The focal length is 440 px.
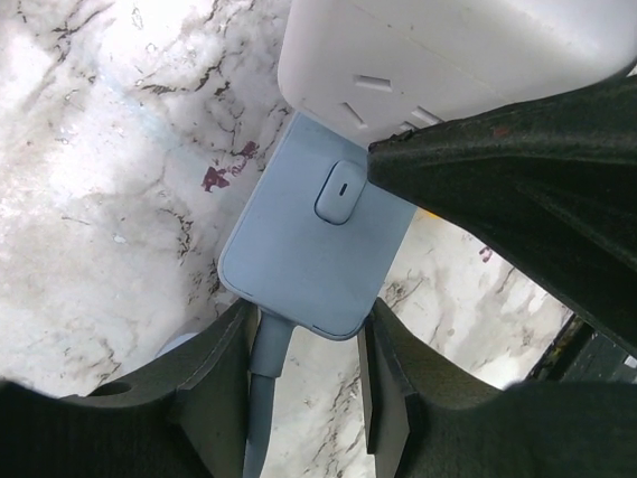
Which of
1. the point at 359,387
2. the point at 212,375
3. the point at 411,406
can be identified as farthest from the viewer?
the point at 359,387

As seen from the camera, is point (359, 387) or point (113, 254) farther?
point (359, 387)

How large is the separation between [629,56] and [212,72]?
0.418ft

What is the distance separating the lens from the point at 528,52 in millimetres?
66

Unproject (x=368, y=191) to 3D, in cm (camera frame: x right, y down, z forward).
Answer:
(1.4, -1.3, 12.4)

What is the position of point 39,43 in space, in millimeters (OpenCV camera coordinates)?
(-84, -59, 136)

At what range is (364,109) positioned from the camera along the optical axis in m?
0.097

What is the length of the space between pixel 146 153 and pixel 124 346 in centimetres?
7.0

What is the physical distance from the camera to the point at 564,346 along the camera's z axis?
0.268 m

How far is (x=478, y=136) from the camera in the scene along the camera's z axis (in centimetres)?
7.9

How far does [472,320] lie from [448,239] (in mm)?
50

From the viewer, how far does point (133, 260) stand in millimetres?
157

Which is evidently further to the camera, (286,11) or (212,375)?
(286,11)

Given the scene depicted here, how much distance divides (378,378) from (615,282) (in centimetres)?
5.5

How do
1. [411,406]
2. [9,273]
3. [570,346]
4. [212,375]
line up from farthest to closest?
[570,346] > [9,273] > [212,375] > [411,406]

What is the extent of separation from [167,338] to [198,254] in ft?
0.112

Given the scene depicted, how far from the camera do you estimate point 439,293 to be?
0.706 feet

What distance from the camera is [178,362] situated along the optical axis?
91mm

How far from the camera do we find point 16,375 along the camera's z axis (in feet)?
0.488

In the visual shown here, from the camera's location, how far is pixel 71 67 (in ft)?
0.459

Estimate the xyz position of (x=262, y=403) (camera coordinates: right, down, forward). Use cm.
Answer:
(-1.6, 4.7, 12.4)

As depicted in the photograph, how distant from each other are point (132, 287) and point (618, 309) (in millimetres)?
147

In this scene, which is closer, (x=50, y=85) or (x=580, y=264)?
(x=580, y=264)
